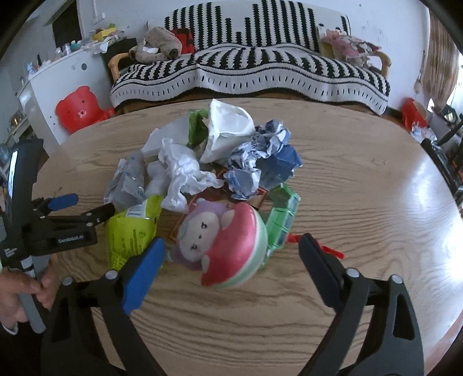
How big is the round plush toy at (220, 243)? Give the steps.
True size ≈ 5.1 cm
Edges: (201, 269), (250, 205)
Size in pixels = √((250 - 201)² + (269 - 205)²) = 81 px
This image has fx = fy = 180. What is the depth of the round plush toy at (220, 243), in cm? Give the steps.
Distance = focal length × true size / size in pixels = 180 × 5.1 / 81 = 11.3 cm
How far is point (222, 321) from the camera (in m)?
0.121
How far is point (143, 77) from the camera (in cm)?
73.7
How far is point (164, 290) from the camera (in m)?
0.140
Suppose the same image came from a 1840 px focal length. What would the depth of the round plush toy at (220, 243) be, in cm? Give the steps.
Distance = focal length × true size / size in pixels = 1840 × 5.1 / 81 = 115.9 cm
